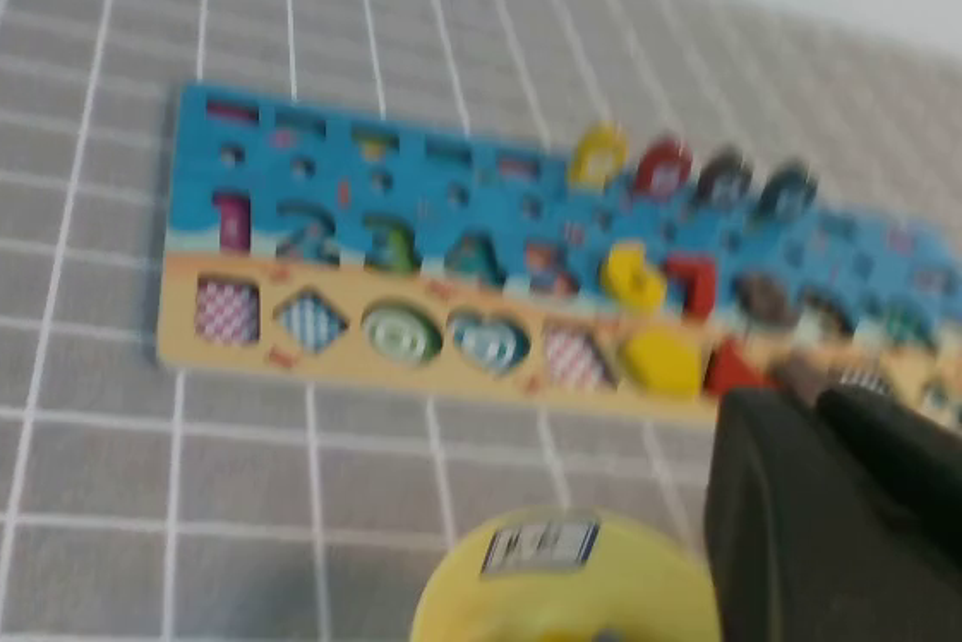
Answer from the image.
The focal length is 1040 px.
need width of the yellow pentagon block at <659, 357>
Maybe 3.8 centimetres.
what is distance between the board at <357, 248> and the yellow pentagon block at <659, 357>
Just about 14.2 centimetres.
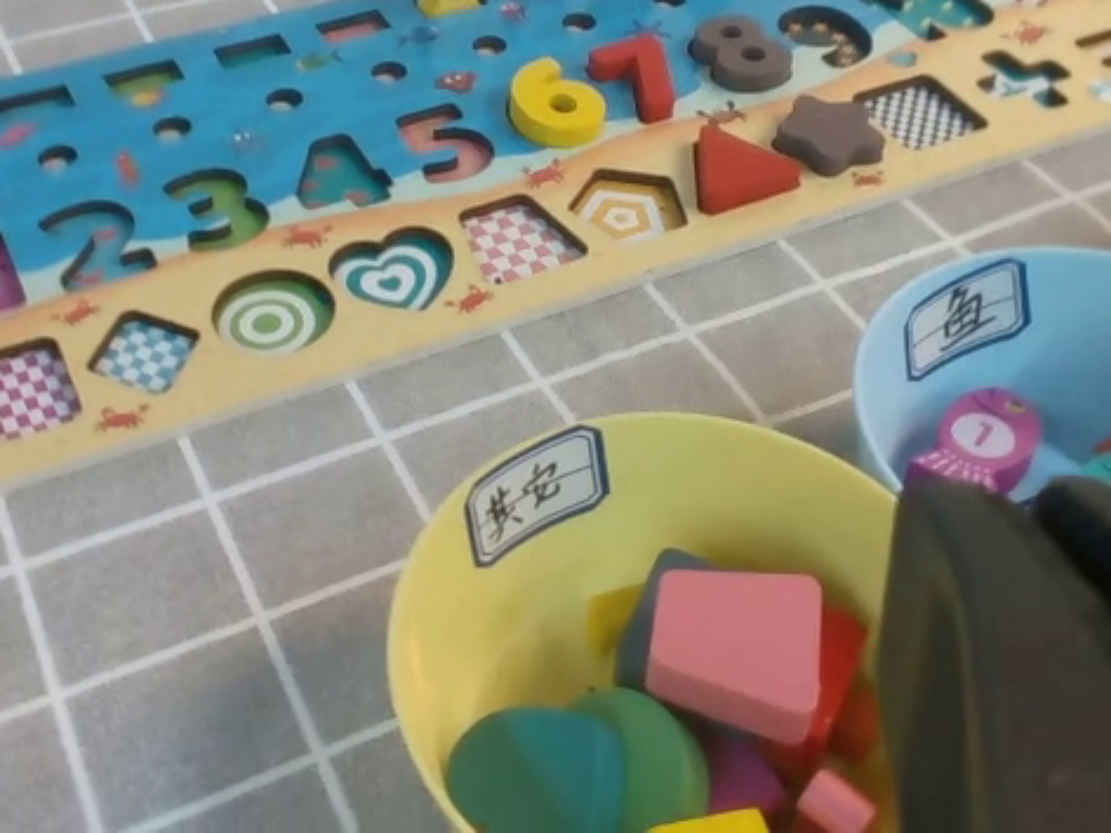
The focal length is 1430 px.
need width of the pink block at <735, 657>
Maybe 3.3 centimetres.
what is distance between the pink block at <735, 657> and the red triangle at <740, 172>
Just about 21.3 centimetres.
